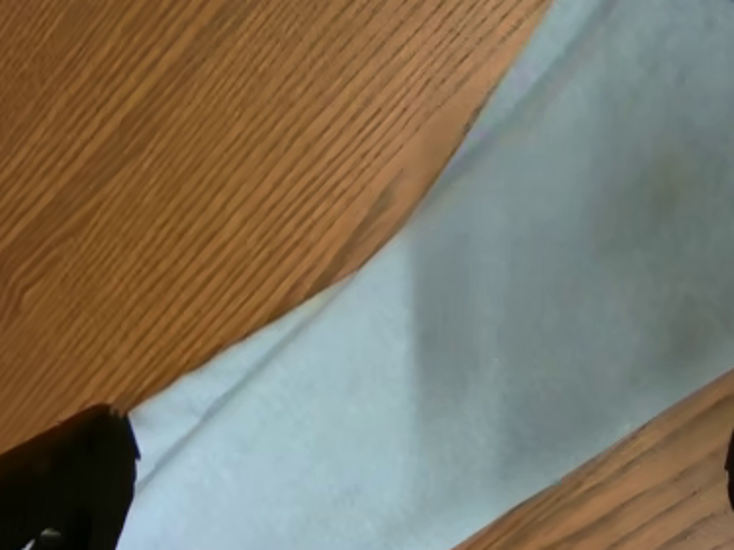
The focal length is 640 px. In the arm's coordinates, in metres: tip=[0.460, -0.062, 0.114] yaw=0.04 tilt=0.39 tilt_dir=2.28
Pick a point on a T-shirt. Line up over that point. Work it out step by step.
T-shirt: at (652, 231)
Where the gripper would land: (521, 270)
Gap right in the picture ≈ 0.041 m
Gap up in the picture ≈ 0.015 m
Picture right, in the arm's axes = (cos(yaw), sin(yaw)) = (cos(0.04), sin(0.04)) = (0.999, 0.040)
Picture up, in the arm's axes = (-sin(yaw), cos(yaw)) = (-0.040, 0.999)
Move = gap right * picture right + gap up * picture up = 0.041 * (0.999, 0.040) + 0.015 * (-0.040, 0.999) = (0.040, 0.017) m
New position = tip + move = (0.460, -0.062) + (0.040, 0.017) = (0.500, -0.045) m
Distance to move = sqrt(0.040^2 + 0.017^2) = 0.043 m
Lined up before moving (within 0.02 m)? 0.043 >= 0.02, so no
